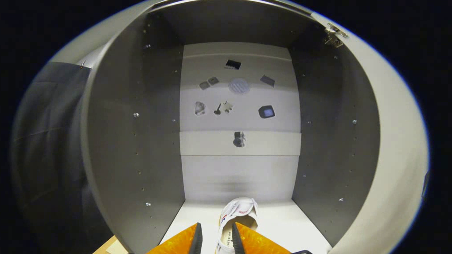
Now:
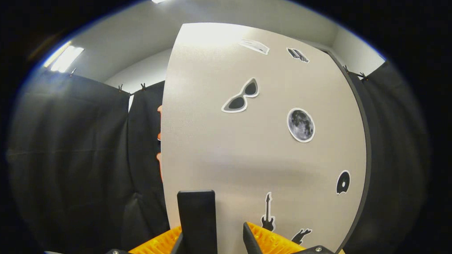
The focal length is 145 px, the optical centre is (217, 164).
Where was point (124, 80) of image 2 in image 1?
[88, 57]
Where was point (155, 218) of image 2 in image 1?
hidden
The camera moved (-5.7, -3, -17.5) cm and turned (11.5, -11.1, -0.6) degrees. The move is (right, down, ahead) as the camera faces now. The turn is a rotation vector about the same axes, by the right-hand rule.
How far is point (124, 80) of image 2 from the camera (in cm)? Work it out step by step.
Match in image 1: (88, 57)
Lens distortion: too large to triangulate
Depth by eye ≈ 110.4 cm
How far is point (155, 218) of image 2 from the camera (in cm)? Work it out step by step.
Match in image 1: hidden, so can't triangulate
Depth by eye ≈ 96.9 cm
